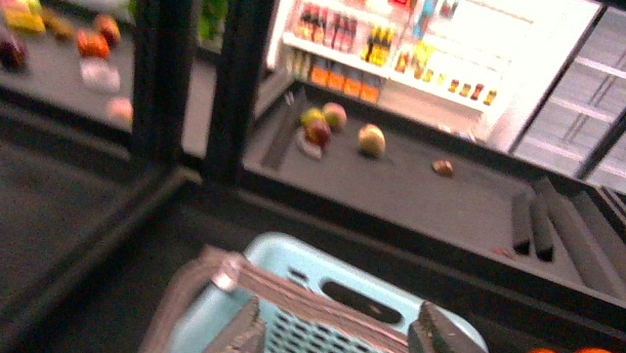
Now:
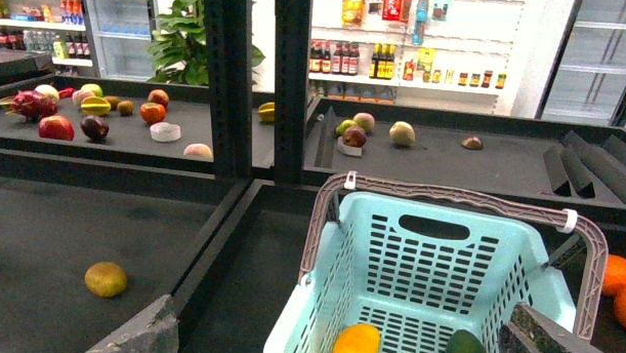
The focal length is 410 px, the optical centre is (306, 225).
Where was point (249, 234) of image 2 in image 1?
[152, 237]
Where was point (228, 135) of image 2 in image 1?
[153, 109]
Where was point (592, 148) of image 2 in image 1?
[562, 201]
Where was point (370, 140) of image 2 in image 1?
[335, 139]
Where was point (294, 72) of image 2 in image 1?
[246, 51]
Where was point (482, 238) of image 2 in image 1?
hidden
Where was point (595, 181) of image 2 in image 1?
[557, 243]
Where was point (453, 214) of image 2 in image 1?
[386, 296]
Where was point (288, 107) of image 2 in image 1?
[231, 92]
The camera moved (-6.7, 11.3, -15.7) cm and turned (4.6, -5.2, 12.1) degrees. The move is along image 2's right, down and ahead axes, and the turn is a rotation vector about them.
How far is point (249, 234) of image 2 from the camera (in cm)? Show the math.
Same point in image 1: (152, 237)
Lens distortion: small
Corrected for the turn = (152, 237) rotated by (-4.6, 5.2, -12.1) degrees = (201, 297)
Disparity in y = 297 - 234 = 63 px
Pixels from centre = 297 - 225 = 72 px
Depth = (focal length * move down - pixels from centre * move ahead) / disparity = (410 * 11.3 - 72 * (-15.7)) / 63 = (4633 - (-1130.4)) / 63 = 5763.4 / 63 = 91.5 cm
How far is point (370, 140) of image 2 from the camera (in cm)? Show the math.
Same point in image 1: (335, 139)
Lens distortion: small
Corrected for the turn = (335, 139) rotated by (-4.6, 5.2, -12.1) degrees = (357, 164)
Disparity in y = 164 - 140 = 24 px
Pixels from centre = 164 - 225 = -61 px
Depth = (focal length * move down - pixels from centre * move ahead) / disparity = (410 * 11.3 - (-61) * (-15.7)) / 24 = (4633 - 957.7) / 24 = 3675.3 / 24 = 153.1 cm
